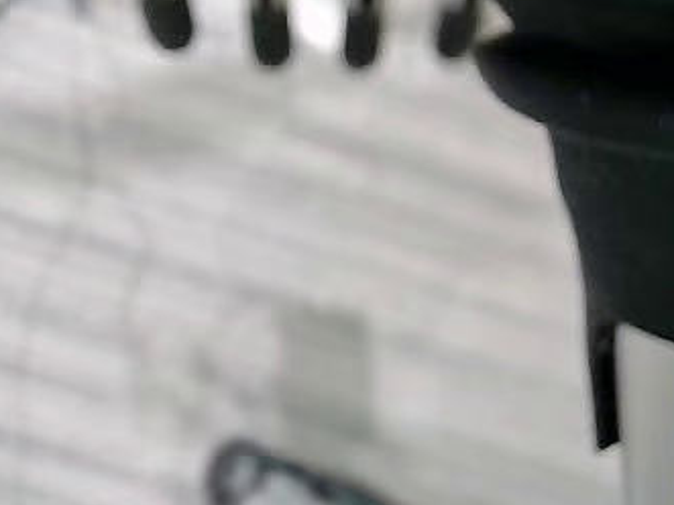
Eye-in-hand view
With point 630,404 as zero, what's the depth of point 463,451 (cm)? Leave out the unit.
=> 44
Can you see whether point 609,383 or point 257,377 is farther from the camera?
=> point 257,377
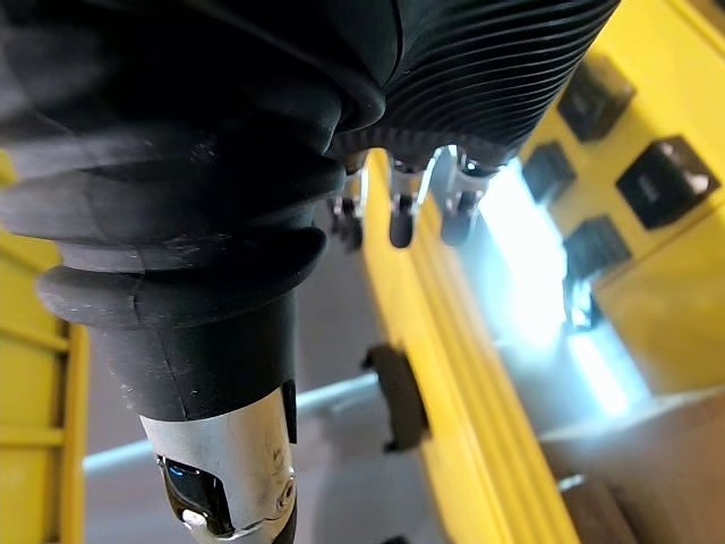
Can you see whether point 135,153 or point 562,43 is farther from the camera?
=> point 562,43
